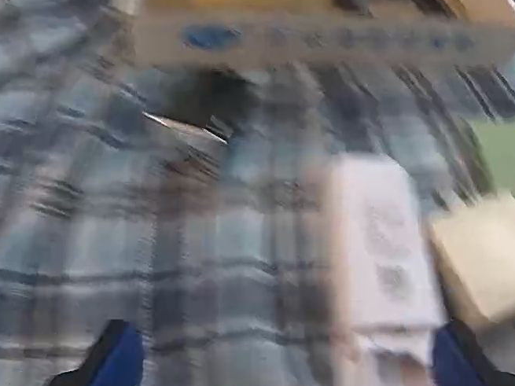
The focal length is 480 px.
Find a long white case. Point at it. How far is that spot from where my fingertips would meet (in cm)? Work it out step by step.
Where the fingertips would meet: pixel (285, 324), depth ≈ 13.1 cm
Long white case: pixel (393, 328), depth ≈ 15.9 cm
Ahead = object depth - fingertip depth = 15.9 - 13.1 = 2.8 cm
Right of the fingertips ≈ 3.7 cm
Down from the fingertips ≈ 1.0 cm
Total distance = √(ahead² + right² + down²) = √(2.8² + 3.7² + 1.0²) = 4.7 cm
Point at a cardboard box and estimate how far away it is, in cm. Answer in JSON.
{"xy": [327, 41], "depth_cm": 25.5}
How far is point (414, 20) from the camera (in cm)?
25.0
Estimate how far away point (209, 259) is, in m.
0.192
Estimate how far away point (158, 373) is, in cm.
16.1
